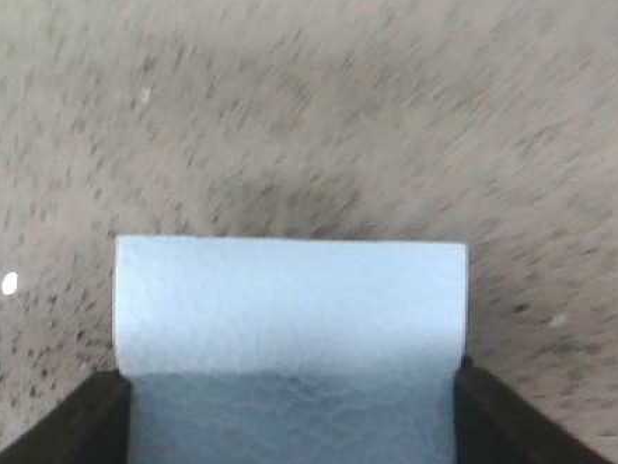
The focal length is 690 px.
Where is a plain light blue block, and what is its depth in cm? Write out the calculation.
Location: (292, 366)
Opposite edges: (133, 423), (452, 426)
Size in pixels = sqrt((452 - 133)^2 + (426 - 423)^2) = 319 px
True size ≈ 5.1 cm
Distance = focal length * true size / size in pixels = 690 * 5.1 / 319 = 11.0 cm
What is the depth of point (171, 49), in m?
0.221
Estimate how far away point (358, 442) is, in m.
0.110
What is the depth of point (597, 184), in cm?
21.4
